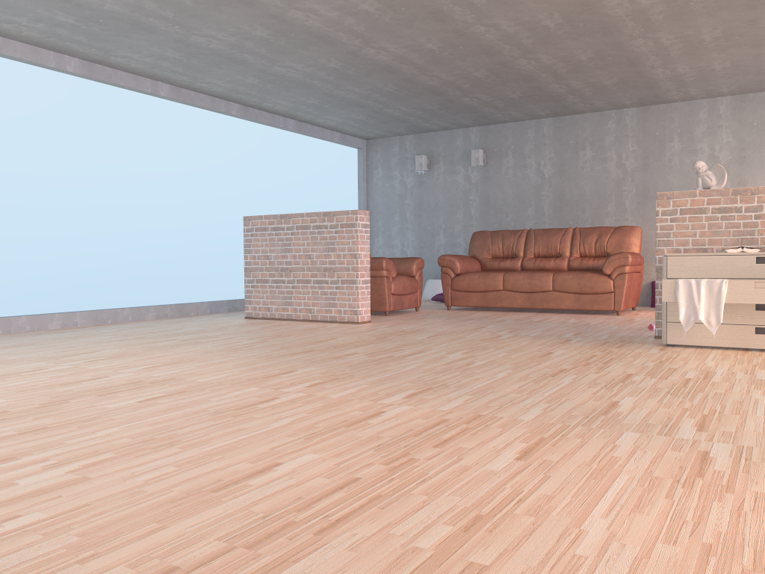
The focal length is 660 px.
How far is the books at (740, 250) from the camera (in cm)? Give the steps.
Opposite edges: (724, 250), (760, 250)
True span ≈ 23.1 cm
Span in pixels = 760 - 724 = 36 px
Depth = focal length × true span / span in pixels = 660 × 23.1 / 36 = 423.5 cm
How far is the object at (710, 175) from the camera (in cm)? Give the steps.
Opposite edges: (693, 170), (726, 170)
True span ≈ 22.7 cm
Span in pixels = 726 - 693 = 33 px
Depth = focal length × true span / span in pixels = 660 × 22.7 / 33 = 454.0 cm
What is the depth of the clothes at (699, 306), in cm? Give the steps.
Opposite edges: (712, 279), (712, 335)
True span ≈ 34.7 cm
Span in pixels = 335 - 279 = 56 px
Depth = focal length × true span / span in pixels = 660 × 34.7 / 56 = 409.0 cm
